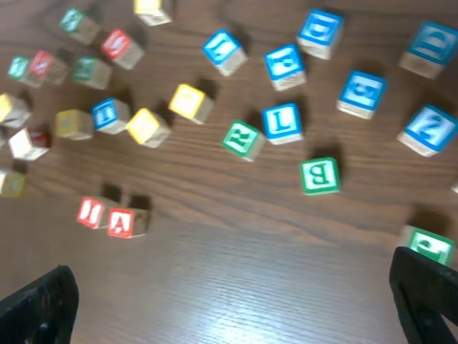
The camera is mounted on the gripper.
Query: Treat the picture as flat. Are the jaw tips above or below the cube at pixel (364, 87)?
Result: The jaw tips appear below the cube at pixel (364, 87) in the picture.
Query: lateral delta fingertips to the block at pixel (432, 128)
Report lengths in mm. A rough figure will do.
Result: It's 169 mm to the right.
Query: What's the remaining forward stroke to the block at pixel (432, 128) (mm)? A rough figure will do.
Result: Close to 170 mm.
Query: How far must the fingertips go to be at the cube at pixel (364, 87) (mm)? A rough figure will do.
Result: 240 mm from the fingertips.
